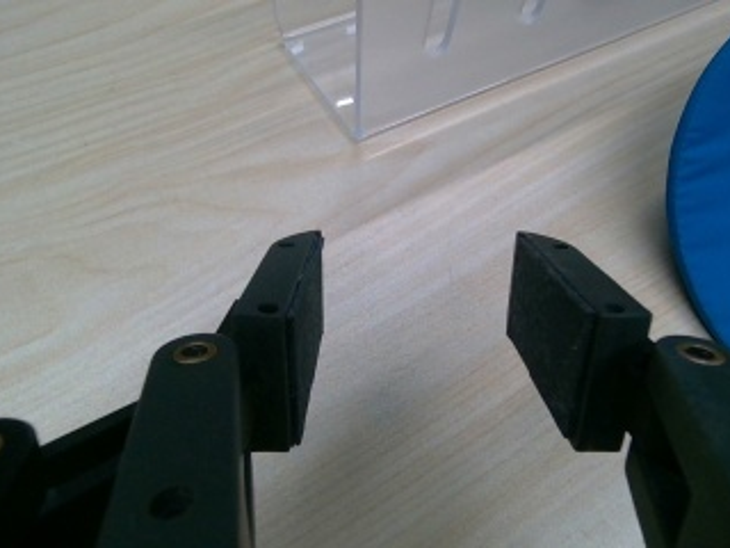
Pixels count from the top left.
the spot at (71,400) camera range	13.5 centimeters
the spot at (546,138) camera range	18.4 centimeters
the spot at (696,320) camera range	14.8 centimeters
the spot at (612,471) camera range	12.6 centimeters
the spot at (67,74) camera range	19.7 centimeters
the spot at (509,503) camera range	12.0 centimeters
